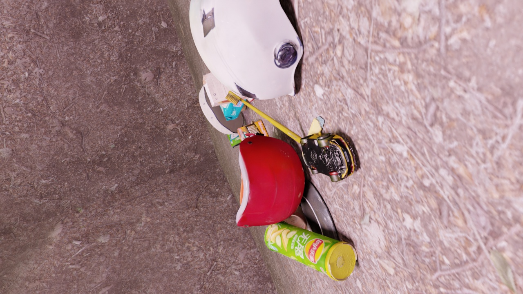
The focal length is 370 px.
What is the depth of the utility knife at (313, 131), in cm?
68.1
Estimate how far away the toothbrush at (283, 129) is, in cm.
69.3
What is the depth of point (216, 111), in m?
1.258
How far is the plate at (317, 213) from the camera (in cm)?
84.2
